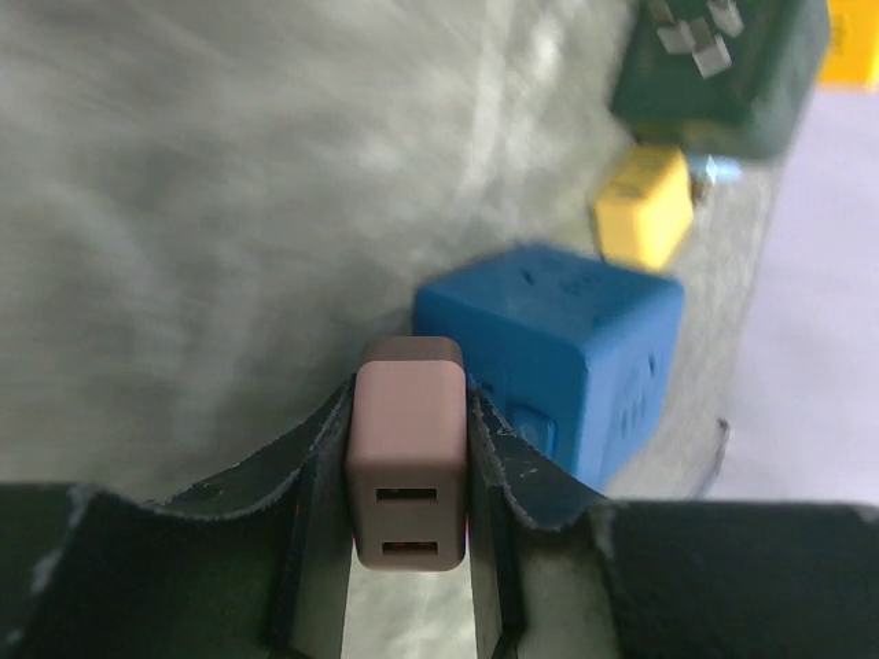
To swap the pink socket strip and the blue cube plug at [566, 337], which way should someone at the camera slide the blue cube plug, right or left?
left
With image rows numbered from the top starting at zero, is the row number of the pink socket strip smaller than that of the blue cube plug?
no
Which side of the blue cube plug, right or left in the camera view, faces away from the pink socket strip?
right
